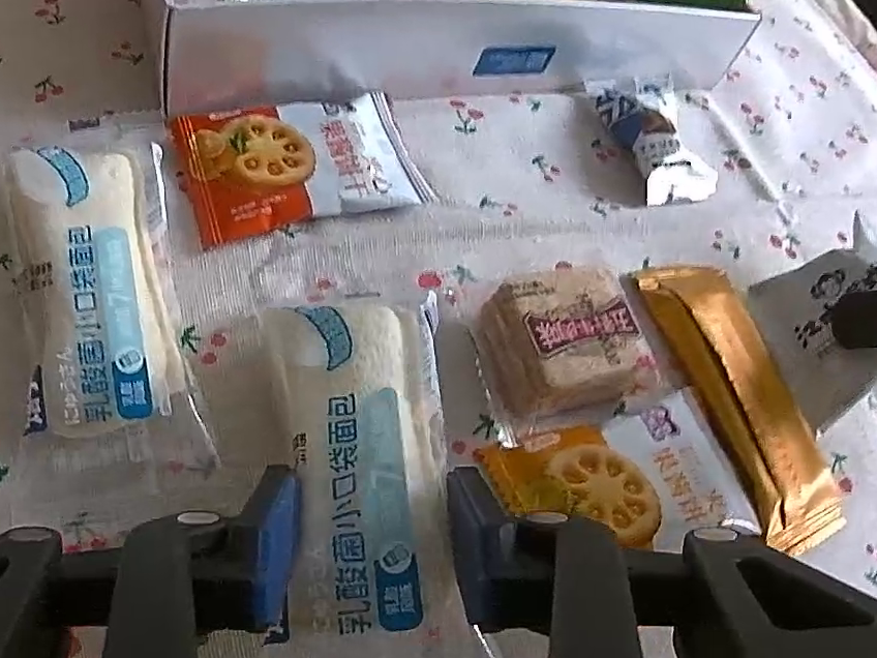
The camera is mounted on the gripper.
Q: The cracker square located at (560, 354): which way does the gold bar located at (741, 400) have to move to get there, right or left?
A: Left.
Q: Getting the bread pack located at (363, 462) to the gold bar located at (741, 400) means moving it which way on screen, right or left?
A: Right.
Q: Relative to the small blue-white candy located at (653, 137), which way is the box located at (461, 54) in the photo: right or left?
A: Left.
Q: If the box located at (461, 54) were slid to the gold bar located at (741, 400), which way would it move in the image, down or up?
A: Down.
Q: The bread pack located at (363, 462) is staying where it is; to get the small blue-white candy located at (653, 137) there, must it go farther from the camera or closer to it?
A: Closer.
